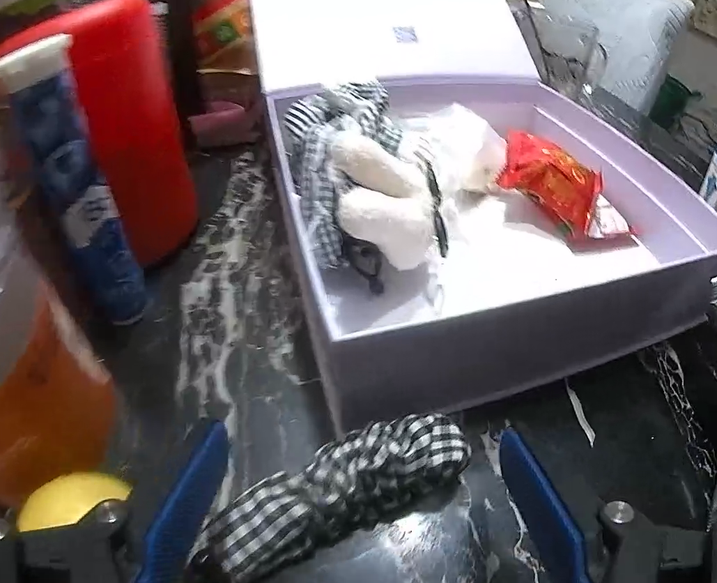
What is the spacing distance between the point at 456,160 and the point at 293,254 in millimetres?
114

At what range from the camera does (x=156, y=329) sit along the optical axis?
199mm

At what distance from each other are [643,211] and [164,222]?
11.63 inches

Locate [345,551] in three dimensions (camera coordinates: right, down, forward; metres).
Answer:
(-0.005, 0.088, 0.126)

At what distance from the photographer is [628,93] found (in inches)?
19.69

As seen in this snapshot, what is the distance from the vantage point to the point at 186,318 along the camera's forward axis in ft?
0.672

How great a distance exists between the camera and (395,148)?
0.209 m

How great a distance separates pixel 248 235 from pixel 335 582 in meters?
0.196

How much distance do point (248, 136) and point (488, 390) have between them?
0.921ft

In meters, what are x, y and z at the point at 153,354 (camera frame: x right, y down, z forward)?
(-0.099, 0.030, 0.188)

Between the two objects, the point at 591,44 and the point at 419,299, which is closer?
the point at 419,299

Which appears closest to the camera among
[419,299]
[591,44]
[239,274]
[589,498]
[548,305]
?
[589,498]

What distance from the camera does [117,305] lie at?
19.2 cm

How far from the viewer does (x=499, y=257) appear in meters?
0.226

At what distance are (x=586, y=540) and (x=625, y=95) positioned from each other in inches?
26.23

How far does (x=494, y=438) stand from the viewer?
155mm

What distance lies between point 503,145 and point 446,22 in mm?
131

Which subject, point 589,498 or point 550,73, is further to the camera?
point 550,73

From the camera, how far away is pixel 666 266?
0.461ft

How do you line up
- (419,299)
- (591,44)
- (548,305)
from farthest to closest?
(591,44), (419,299), (548,305)

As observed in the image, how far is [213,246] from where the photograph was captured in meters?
0.245

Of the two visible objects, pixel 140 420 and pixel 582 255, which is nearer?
pixel 140 420

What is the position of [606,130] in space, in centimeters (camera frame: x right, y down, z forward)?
(17.2, -11.4, 24.7)
